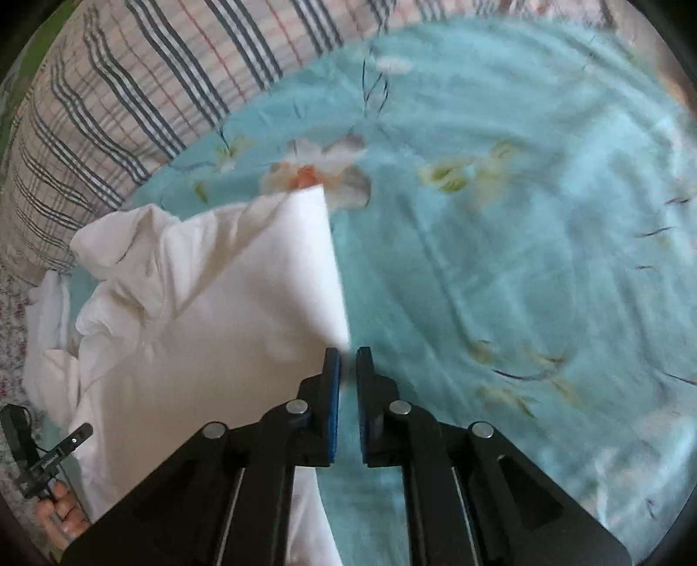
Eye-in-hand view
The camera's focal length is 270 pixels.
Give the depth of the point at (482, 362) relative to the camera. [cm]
About 10.1 cm.
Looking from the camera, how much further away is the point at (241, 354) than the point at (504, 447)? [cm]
About 9.5 cm.
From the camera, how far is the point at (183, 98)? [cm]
About 22.2 cm.
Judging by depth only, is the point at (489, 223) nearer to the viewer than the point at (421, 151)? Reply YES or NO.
YES.
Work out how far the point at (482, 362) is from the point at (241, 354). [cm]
About 13.3 cm.
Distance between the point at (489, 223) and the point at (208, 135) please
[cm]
About 31.2 cm.
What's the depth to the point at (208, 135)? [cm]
About 25.2 cm.
